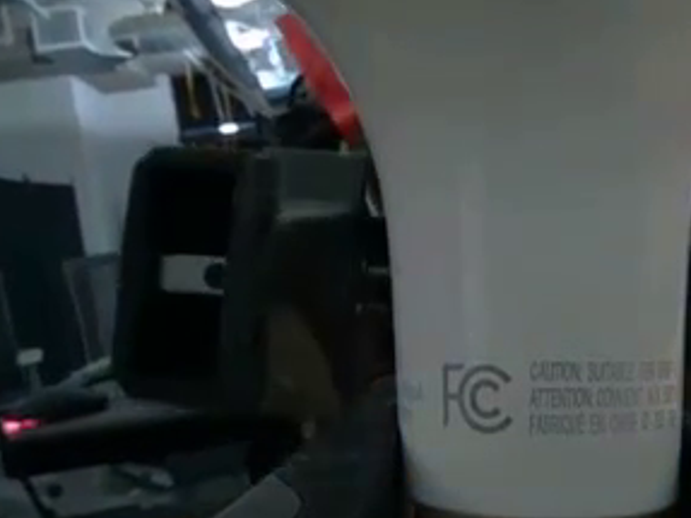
> At what distance from the camera does the lightbulb at (545, 193) appear in mm?
77 millimetres
> is the spot at (579, 121) further away than 30 millimetres from cam
Yep
> How far would I have to move to get from the lightbulb at (545, 193) to the spot at (379, 167) in a straight line in mm?
20 millimetres
